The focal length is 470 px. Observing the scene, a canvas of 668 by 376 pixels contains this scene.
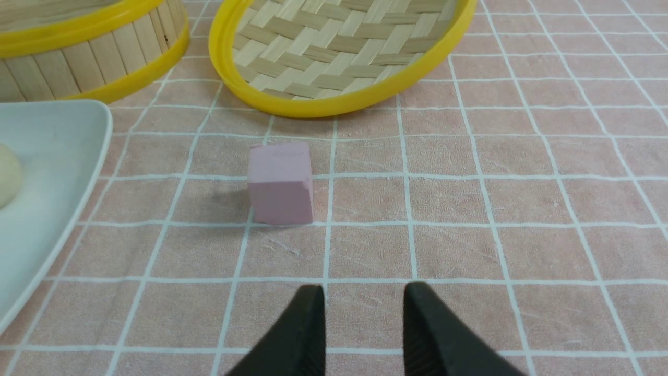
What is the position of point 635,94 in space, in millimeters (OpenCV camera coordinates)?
(227, -79, 370)

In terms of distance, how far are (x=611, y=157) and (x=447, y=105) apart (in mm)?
119

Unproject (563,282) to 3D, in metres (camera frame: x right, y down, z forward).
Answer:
(0.116, 0.045, 0.251)

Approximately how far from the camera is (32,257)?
0.266 m

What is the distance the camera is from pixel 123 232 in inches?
11.19

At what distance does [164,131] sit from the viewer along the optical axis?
352 mm

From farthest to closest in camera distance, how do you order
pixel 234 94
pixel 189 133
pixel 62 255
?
pixel 234 94 > pixel 189 133 > pixel 62 255

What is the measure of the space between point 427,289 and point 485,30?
15.88 inches

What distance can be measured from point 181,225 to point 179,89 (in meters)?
0.156

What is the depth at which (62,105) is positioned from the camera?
0.338 metres

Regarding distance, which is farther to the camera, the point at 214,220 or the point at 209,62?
the point at 209,62

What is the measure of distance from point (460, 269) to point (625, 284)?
0.278 feet

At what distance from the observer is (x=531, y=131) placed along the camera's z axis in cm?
34.1

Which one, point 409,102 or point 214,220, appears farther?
point 409,102

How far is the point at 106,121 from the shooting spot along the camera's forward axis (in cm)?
31.7

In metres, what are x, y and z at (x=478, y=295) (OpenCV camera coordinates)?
(0.070, 0.051, 0.246)

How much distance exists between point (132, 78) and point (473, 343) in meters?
0.379

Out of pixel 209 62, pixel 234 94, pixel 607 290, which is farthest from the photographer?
pixel 209 62

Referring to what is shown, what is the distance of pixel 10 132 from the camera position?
0.342 metres

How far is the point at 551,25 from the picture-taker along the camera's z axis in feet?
1.499

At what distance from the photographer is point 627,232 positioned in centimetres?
27.3

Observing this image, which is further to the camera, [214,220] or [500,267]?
[214,220]

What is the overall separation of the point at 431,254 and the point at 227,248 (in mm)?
116
